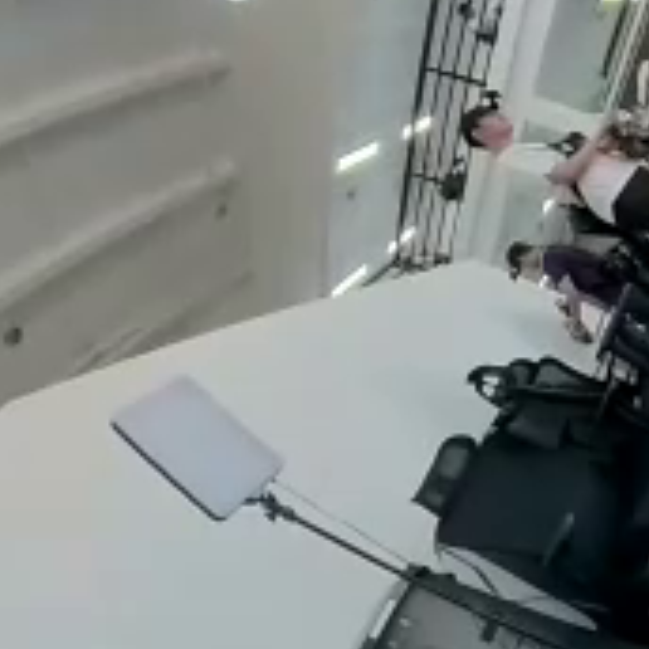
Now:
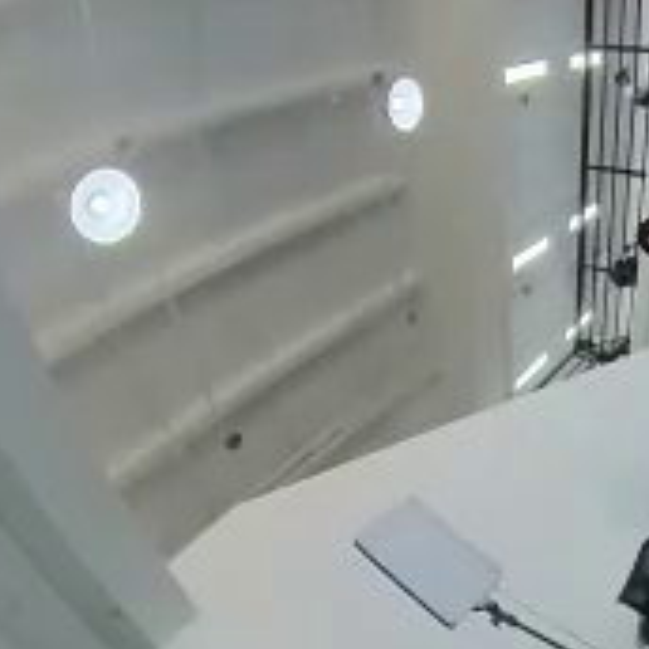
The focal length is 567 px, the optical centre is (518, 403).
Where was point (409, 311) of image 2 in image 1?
[219, 204]
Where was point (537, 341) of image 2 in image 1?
[356, 251]
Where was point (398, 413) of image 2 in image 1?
[200, 315]
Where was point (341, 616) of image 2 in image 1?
[110, 517]
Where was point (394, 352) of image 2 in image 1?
[200, 248]
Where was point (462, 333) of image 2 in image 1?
[275, 233]
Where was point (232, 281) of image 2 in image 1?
[22, 152]
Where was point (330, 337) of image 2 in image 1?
[128, 225]
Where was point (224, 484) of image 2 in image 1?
out of view
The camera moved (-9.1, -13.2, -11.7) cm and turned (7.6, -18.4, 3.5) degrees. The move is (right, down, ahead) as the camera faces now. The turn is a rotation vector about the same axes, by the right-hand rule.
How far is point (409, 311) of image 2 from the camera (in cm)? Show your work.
Match in image 1: (219, 204)
Lens distortion: too large to triangulate
Depth by eye ≈ 829.9 cm
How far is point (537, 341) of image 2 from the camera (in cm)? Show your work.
Match in image 1: (356, 251)
Lens distortion: small
Without the rotation = (356, 251) rotated by (-7.6, 18.4, -3.5) degrees = (538, 338)
Disparity in y = 338 − 341 = -3 px, too small to triangulate
Depth by eye ≈ 939.0 cm
